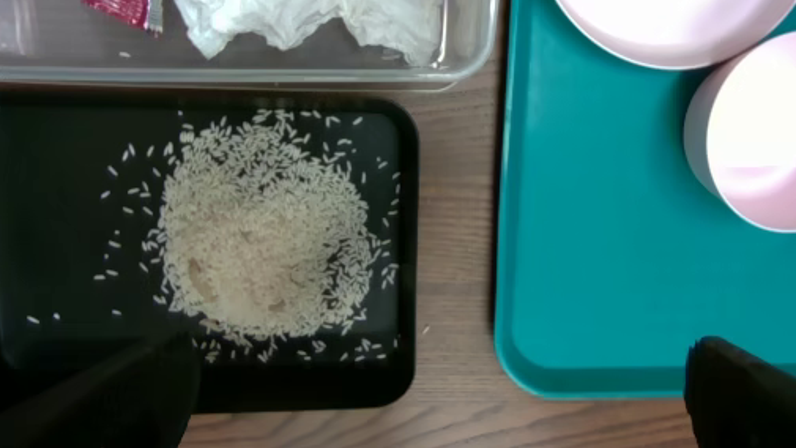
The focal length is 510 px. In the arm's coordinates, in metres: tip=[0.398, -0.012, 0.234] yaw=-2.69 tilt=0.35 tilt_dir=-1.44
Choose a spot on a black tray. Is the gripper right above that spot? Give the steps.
Black tray: at (55, 136)
Going straight down, the gripper lands at: (401, 180)
Offset right in the picture ≈ -0.207 m
Offset up in the picture ≈ 0.028 m
Picture right, in the arm's axes = (cos(yaw), sin(yaw)) = (cos(-2.69), sin(-2.69)) = (-0.900, -0.436)
Picture up, in the arm's axes = (-sin(yaw), cos(yaw)) = (0.436, -0.900)
Move = offset right × picture right + offset up × picture up = -0.207 × (-0.900, -0.436) + 0.028 × (0.436, -0.900) = (0.199, 0.065) m
New position = tip + move = (0.398, -0.012) + (0.199, 0.065) = (0.597, 0.053) m
Distance to move = √(0.199² + 0.065²) = 0.209 m
Lined up (within 0.02 m)? 0.209 ≥ 0.02, so no
